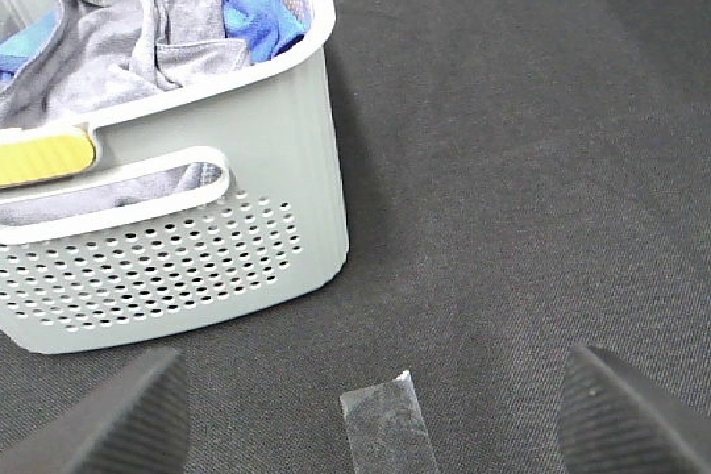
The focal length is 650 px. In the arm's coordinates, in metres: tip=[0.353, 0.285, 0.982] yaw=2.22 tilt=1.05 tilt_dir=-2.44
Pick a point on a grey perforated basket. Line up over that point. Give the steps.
Grey perforated basket: at (177, 265)
Where the gripper would land: below the picture
Gap right in the picture ~ -0.121 m
Gap up in the picture ~ 0.161 m
Picture right, in the arm's axes = (cos(yaw), sin(yaw)) = (cos(2.22), sin(2.22)) = (-0.605, 0.797)
Picture up, in the arm's axes = (-sin(yaw), cos(yaw)) = (-0.797, -0.605)
Move = gap right * picture right + gap up * picture up = -0.121 * (-0.605, 0.797) + 0.161 * (-0.797, -0.605) = (-0.055, -0.194) m
New position = tip + move = (0.353, 0.285) + (-0.055, -0.194) = (0.298, 0.091) m
Length of the move = sqrt((-0.055)**2 + (-0.194)**2) = 0.202 m
Already lined up (within 0.02 m)? 0.202 >= 0.02, so no
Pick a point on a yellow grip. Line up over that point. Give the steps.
Yellow grip: at (20, 162)
Where the gripper would land: below the picture
Gap right in the picture ~ -0.155 m
Gap up in the picture ~ 0.144 m
Picture right, in the arm's axes = (cos(yaw), sin(yaw)) = (cos(2.22), sin(2.22)) = (-0.605, 0.797)
Picture up, in the arm's axes = (-sin(yaw), cos(yaw)) = (-0.797, -0.605)
Move = gap right * picture right + gap up * picture up = -0.155 * (-0.605, 0.797) + 0.144 * (-0.797, -0.605) = (-0.021, -0.211) m
New position = tip + move = (0.353, 0.285) + (-0.021, -0.211) = (0.332, 0.074) m
Length of the move = sqrt((-0.021)**2 + (-0.211)**2) = 0.212 m
Already lined up (within 0.02 m)? 0.212 >= 0.02, so no
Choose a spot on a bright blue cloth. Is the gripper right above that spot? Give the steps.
Bright blue cloth: at (256, 17)
Where the gripper would land: below the picture
Gap right in the picture ~ -0.100 m
Gap up in the picture ~ 0.385 m
Picture right, in the arm's axes = (cos(yaw), sin(yaw)) = (cos(2.22), sin(2.22)) = (-0.605, 0.797)
Picture up, in the arm's axes = (-sin(yaw), cos(yaw)) = (-0.797, -0.605)
Move = gap right * picture right + gap up * picture up = -0.100 * (-0.605, 0.797) + 0.385 * (-0.797, -0.605) = (-0.246, -0.313) m
New position = tip + move = (0.353, 0.285) + (-0.246, -0.313) = (0.107, -0.028) m
Length of the move = sqrt((-0.246)**2 + (-0.313)**2) = 0.398 m
Lined up (within 0.02 m)? 0.398 >= 0.02, so no
